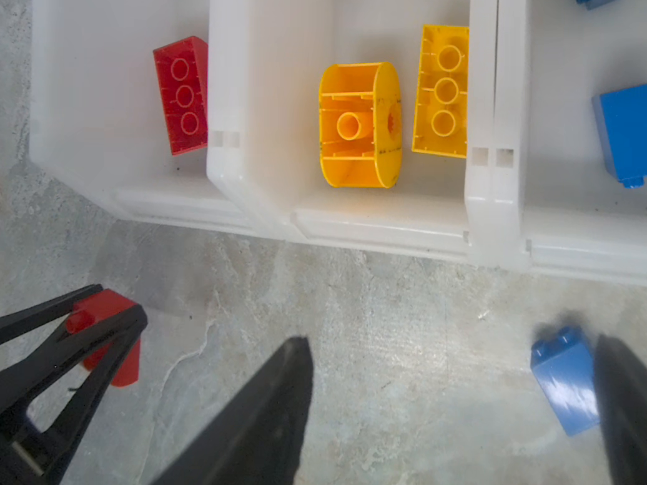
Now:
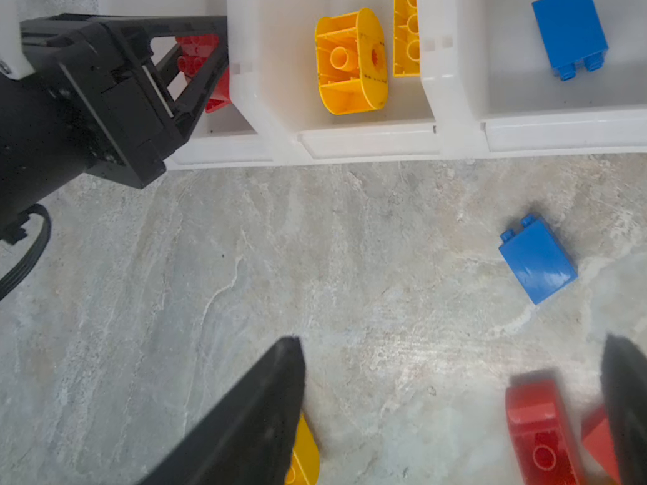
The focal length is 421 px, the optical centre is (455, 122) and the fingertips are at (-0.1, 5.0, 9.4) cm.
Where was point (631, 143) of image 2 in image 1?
out of view
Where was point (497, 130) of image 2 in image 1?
[544, 249]
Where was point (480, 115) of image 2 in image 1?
[524, 228]
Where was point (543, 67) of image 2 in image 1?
[596, 158]
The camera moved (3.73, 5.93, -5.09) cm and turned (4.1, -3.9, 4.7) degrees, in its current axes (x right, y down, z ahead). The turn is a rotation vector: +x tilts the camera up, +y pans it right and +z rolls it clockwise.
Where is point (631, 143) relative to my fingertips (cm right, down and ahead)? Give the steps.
Match in image 1: out of view, so can't triangulate
Depth ≈ 22.0 cm
Right of the camera = (x - centre x) * depth / focal length = (631 - 455) * 22.0 / 421 = 9.2 cm
Down from the camera = (y - centre y) * depth / focal length = (143 - 122) * 22.0 / 421 = 1.1 cm
From the fingertips = (right, down, depth) - fingertips = (9.2, 1.1, 22.0) - (-0.1, 5.0, 9.4) = (9.3, -3.9, 12.6) cm
Between the fingers? no
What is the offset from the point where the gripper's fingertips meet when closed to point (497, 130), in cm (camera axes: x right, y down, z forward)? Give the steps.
Match in image 1: (544, 249)
Lens distortion: small
Without the rotation = (544, 249) rotated by (-4.1, 3.9, -4.7) degrees = (589, 276)
Parallax in y = 276 - 130 = 146 px
Pixels from centre = 276 - 122 = 154 px
Depth = (focal length * move down - pixels from centre * move ahead) / parallax = (421 * 5.93 - 154 * (-5.09)) / 146 = (2496.53 - (-783.86)) / 146 = 3280.39 / 146 = 22.5 cm
Right of the camera = (x - centre x) * depth / focal length = (497 - 455) * 22.5 / 421 = 2.2 cm
Down from the camera = (y - centre y) * depth / focal length = (130 - 122) * 22.5 / 421 = 0.4 cm
From the fingertips = (right, down, depth) - fingertips = (2.2, 0.4, 22.5) - (-0.1, 5.0, 9.4) = (2.3, -4.6, 13.1) cm
Between the fingers? no
